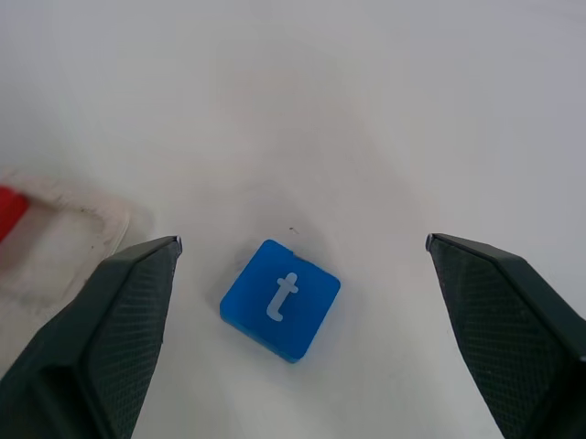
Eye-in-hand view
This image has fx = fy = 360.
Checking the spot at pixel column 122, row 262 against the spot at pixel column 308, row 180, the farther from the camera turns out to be the spot at pixel column 308, row 180.
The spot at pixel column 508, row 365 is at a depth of 68 millimetres.
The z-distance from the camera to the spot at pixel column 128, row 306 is 69 millimetres.
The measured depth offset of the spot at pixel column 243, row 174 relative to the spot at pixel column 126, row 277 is 86 millimetres.
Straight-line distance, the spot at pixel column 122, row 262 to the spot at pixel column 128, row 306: 10 millimetres.
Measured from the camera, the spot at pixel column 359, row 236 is 149 millimetres away.
